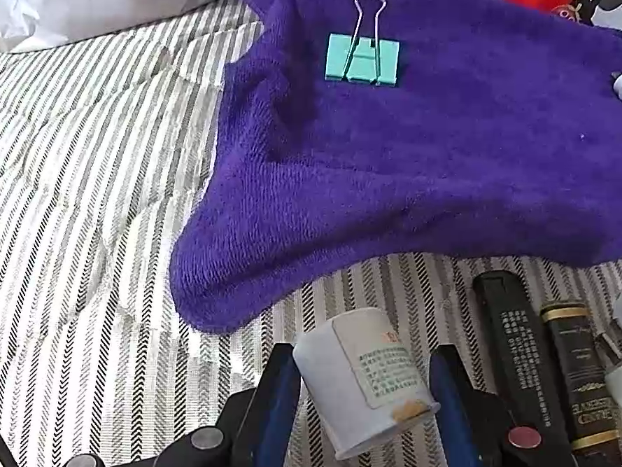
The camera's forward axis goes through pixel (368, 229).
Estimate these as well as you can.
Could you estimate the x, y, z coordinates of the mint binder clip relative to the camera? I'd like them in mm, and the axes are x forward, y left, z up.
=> (230, 6, 108)
